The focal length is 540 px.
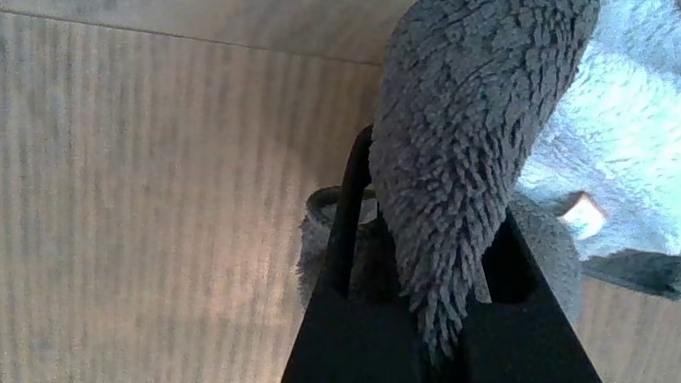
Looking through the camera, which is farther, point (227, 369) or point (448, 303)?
point (227, 369)

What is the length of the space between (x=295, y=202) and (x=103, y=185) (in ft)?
0.203

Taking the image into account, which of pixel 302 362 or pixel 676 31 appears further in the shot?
pixel 676 31

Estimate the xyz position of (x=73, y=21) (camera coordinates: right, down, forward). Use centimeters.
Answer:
(-7.8, -5.0, 15.8)

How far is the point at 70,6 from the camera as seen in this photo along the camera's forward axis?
157mm

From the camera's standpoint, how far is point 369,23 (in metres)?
0.171

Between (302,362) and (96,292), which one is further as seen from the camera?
(96,292)

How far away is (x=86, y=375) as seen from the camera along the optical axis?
0.661 feet

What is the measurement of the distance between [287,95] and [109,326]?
0.339ft

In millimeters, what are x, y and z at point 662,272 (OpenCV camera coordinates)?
(133, 34, 217)

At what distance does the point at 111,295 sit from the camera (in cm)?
19.1

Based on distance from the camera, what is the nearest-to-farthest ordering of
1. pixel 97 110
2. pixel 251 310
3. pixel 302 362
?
1. pixel 302 362
2. pixel 97 110
3. pixel 251 310

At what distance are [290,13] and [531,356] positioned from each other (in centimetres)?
12.7

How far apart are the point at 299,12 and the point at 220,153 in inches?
2.05

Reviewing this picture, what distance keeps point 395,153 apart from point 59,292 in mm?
148

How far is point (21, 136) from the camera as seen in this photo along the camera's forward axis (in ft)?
0.548

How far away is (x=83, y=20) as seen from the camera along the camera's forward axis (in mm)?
158

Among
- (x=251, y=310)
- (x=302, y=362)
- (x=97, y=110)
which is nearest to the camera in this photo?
(x=302, y=362)

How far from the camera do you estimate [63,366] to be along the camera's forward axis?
0.653 ft

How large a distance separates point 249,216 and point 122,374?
0.078 metres

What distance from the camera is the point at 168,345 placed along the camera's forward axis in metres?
0.202

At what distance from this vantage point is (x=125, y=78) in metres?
0.165

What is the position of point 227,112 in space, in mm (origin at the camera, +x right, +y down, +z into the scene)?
(-36, -25, 174)
